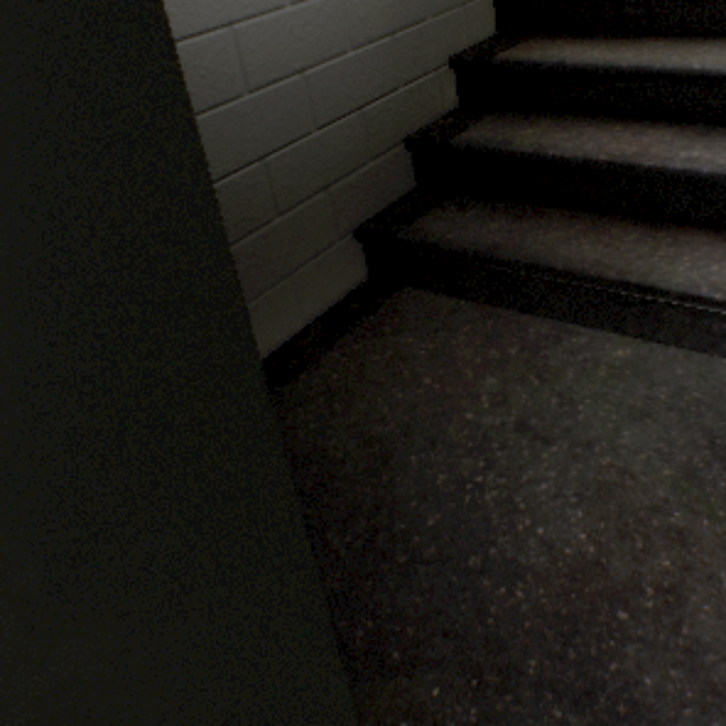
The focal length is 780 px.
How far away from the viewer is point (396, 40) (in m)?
2.22

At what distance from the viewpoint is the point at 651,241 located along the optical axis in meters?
1.92

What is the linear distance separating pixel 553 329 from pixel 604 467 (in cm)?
51

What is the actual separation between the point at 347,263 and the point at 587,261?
2.40ft

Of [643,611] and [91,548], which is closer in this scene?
[91,548]

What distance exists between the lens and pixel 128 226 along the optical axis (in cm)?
72

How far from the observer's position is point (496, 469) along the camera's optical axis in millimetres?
1642

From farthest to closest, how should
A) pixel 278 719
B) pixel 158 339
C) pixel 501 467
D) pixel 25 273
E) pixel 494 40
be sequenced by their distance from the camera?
pixel 494 40
pixel 501 467
pixel 278 719
pixel 158 339
pixel 25 273

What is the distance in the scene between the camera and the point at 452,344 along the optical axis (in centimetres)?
203

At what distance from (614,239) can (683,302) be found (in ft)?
1.02

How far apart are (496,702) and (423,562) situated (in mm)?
290

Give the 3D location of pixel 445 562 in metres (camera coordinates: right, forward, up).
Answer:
(0.16, 1.48, -0.34)

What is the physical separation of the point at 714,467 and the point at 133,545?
113 cm

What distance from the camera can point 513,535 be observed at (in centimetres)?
150

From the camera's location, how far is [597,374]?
5.98ft

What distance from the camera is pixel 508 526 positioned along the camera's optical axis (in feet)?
4.99

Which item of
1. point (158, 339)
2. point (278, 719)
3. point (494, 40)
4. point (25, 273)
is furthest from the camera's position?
point (494, 40)

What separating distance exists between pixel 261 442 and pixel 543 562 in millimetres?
727

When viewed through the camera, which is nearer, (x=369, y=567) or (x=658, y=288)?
(x=369, y=567)

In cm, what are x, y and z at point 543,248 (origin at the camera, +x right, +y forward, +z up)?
(47, 199, 30)

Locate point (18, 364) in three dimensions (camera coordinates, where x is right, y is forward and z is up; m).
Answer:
(-0.28, 0.70, 0.01)

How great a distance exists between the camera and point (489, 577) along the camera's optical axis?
4.72ft
